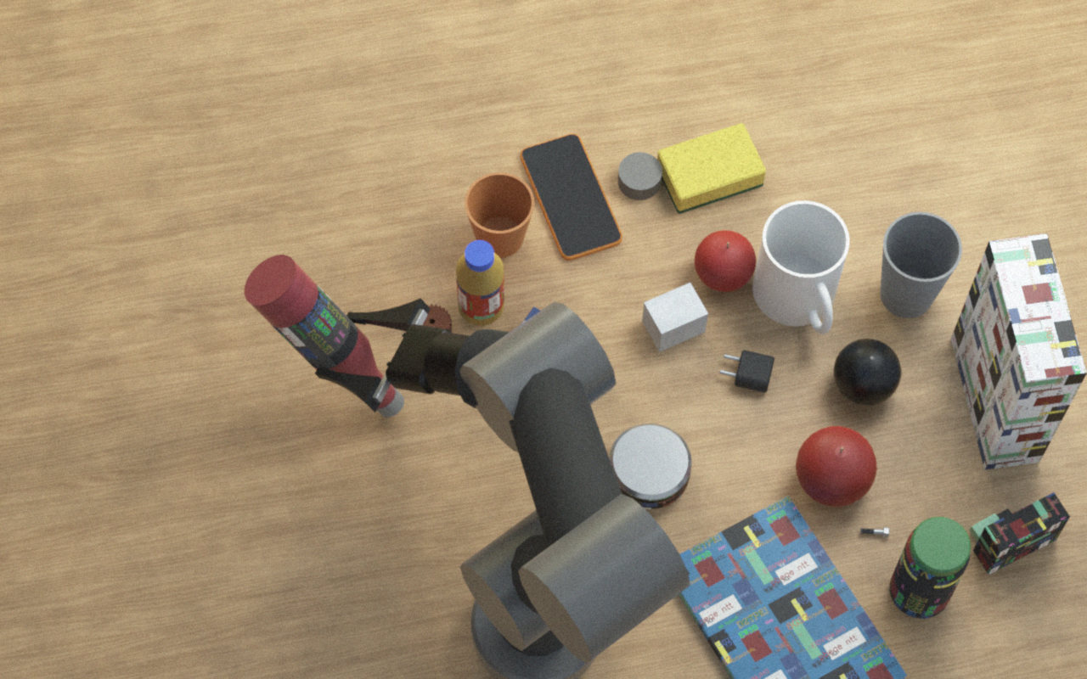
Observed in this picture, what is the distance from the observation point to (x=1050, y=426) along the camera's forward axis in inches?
91.06

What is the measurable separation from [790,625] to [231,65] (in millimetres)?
894

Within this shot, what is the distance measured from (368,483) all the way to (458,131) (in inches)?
16.95

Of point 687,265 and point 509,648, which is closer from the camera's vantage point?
point 509,648

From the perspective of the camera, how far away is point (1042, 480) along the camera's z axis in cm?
239.3

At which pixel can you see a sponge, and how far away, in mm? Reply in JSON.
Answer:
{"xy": [711, 168], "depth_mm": 2510}

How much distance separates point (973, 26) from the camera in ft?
8.643

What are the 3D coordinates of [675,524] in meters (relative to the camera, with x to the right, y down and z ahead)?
(0.136, 0.190, 2.368)

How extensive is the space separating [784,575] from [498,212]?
1.669ft

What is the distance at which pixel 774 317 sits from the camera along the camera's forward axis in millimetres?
2462

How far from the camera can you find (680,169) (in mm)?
2510

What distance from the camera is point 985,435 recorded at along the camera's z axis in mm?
2374

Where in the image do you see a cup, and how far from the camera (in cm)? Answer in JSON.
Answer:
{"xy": [500, 211], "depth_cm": 251.0}

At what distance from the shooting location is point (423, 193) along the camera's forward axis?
2.533 metres

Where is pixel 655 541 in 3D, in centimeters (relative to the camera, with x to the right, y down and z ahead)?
(9.4, 16.9, 193.2)

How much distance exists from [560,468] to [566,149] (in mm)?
621

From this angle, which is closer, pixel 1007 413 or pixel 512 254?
pixel 1007 413

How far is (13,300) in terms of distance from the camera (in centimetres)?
247.1

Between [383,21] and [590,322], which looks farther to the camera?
[383,21]
